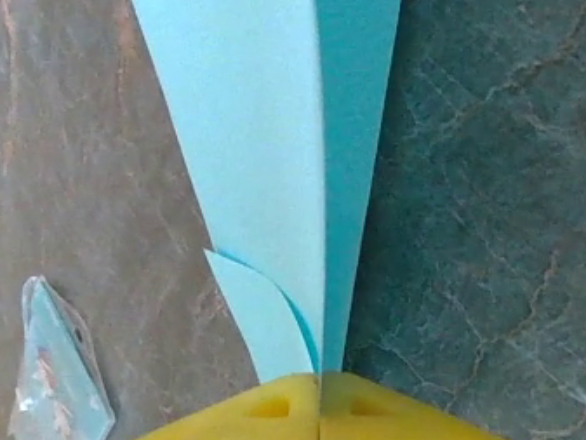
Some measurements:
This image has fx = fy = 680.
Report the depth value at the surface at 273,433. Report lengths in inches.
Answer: 3.0 inches, roughly.
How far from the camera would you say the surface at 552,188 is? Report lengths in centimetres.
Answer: Roughly 11.3 centimetres.
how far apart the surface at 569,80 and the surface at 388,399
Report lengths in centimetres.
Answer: About 5.8 centimetres.
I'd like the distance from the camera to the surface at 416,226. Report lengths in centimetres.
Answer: Depth: 14.1 centimetres.
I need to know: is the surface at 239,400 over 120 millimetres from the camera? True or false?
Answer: false
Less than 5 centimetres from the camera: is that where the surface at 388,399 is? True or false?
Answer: false
